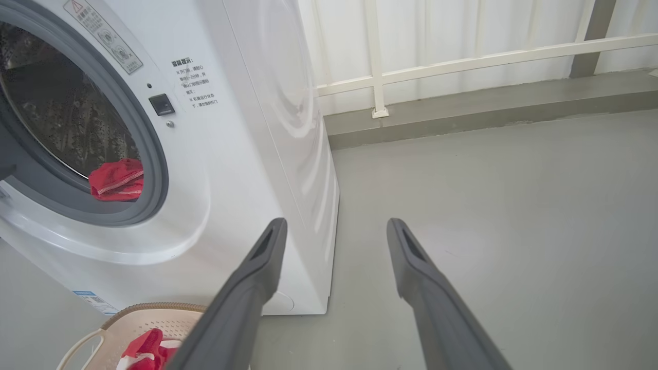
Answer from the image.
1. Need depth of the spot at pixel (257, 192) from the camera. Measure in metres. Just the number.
0.336
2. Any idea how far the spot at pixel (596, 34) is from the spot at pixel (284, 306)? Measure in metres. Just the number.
1.628
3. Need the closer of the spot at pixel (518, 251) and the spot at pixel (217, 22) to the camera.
spot at pixel (217, 22)
